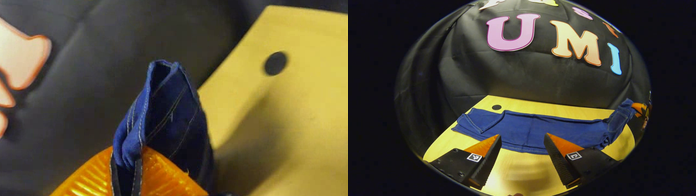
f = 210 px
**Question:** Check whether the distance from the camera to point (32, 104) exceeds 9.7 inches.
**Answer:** yep

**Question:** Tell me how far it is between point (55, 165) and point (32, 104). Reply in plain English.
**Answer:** Going straight from point (55, 165) to point (32, 104) covers 9.9 inches.

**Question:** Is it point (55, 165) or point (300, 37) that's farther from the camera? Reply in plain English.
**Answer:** Out of point (55, 165) and point (300, 37), the one further from the camera is point (55, 165).

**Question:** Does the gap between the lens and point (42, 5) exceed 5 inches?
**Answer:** yep

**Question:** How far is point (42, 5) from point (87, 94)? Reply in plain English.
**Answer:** From point (42, 5) to point (87, 94) it is 10.0 inches.

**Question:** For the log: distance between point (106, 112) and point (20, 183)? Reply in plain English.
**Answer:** Taking depth into account, point (106, 112) and point (20, 183) are 19.3 inches apart.

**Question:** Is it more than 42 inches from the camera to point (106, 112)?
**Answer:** nope

